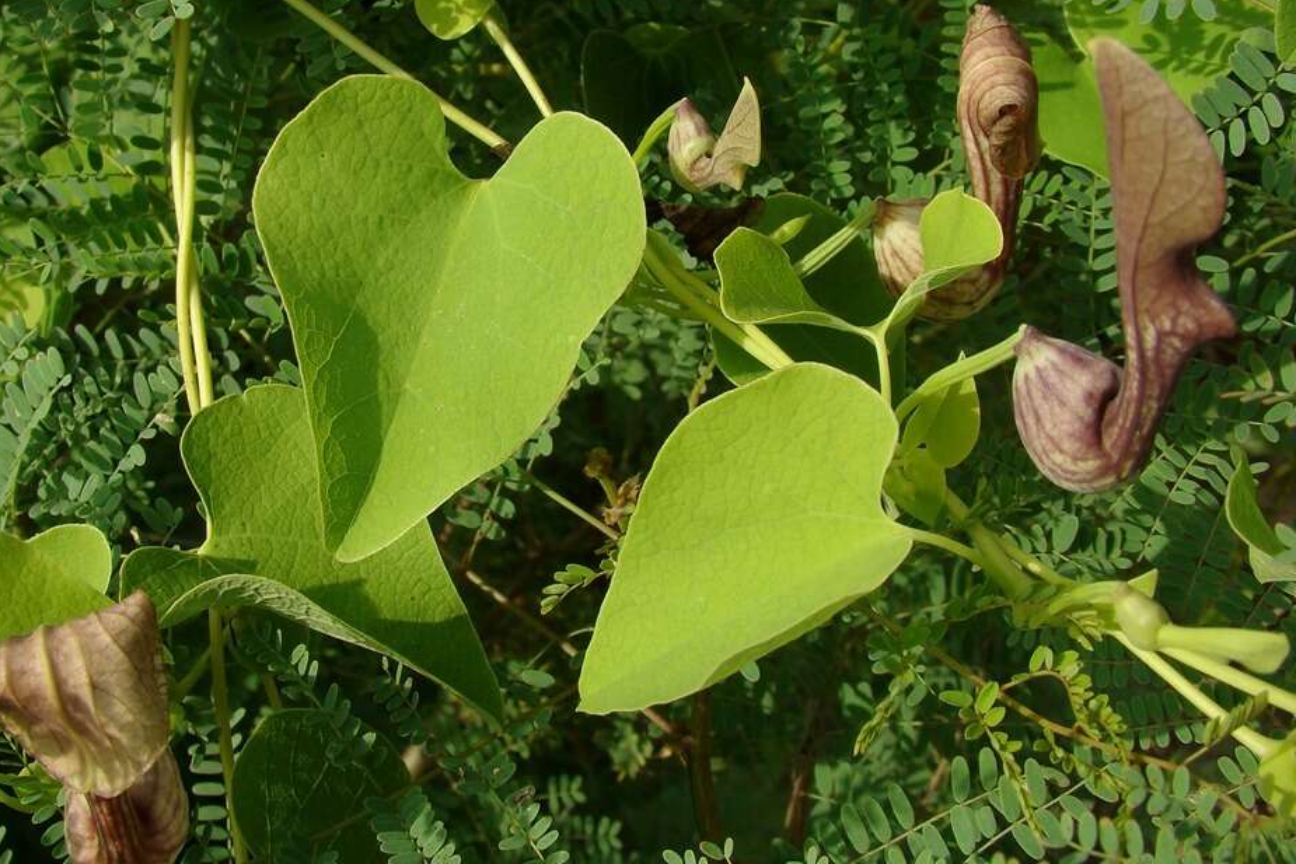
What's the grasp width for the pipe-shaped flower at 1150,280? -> 2.7 cm
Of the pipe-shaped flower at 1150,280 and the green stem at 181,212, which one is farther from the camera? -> the green stem
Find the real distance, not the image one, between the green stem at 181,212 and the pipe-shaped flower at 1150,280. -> 17.2 cm
